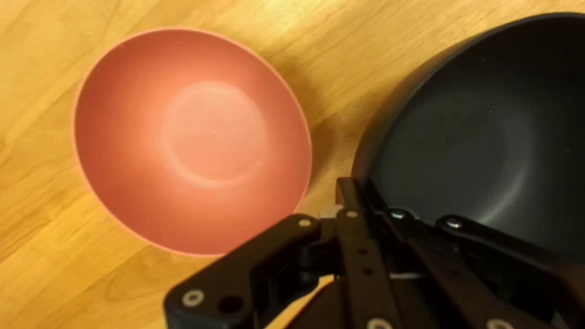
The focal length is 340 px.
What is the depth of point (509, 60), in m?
0.176
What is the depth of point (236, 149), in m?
0.303
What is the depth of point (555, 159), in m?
0.198
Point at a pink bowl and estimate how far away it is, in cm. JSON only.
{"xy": [192, 138], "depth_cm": 30.1}
